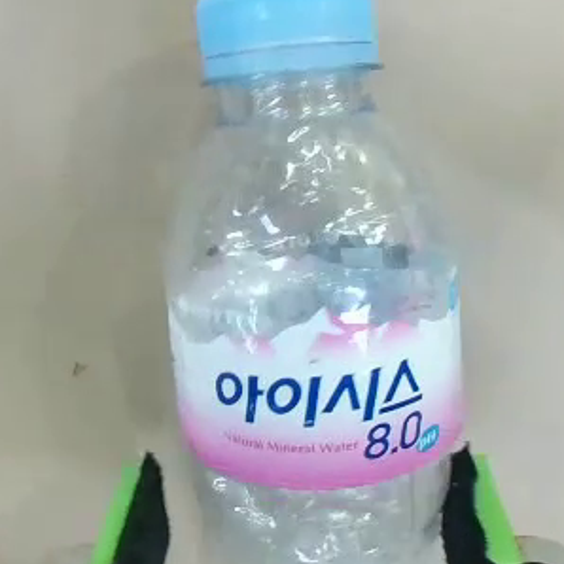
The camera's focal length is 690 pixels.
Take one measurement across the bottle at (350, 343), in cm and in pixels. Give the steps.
Physical size ≈ 5.2 cm
Edge pixels: (173, 352), (459, 339)
Apparent size = √((459 - 173)² + (352 - 339)²) = 286 px
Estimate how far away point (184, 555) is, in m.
0.18
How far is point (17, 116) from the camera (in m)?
0.14
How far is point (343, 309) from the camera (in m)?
0.11
